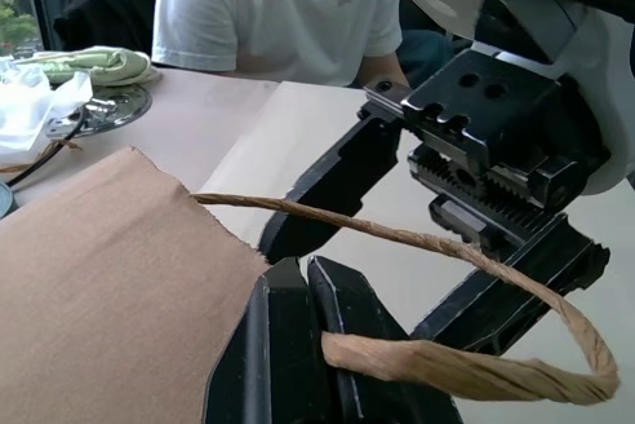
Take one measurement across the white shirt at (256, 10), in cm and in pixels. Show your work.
Real span ~ 40.1 cm
Edges: (156, 10), (396, 10)
Span in the image = 396 - 156 = 240 px
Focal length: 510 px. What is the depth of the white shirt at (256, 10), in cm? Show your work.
Depth = focal length * real span / span in the image = 510 * 40.1 / 240 = 85.2 cm
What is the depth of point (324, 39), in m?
0.837
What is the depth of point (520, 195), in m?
0.149
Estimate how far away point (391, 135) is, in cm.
18.9
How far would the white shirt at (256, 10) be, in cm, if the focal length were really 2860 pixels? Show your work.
Depth = focal length * real span / span in the image = 2860 * 40.1 / 240 = 477.9 cm
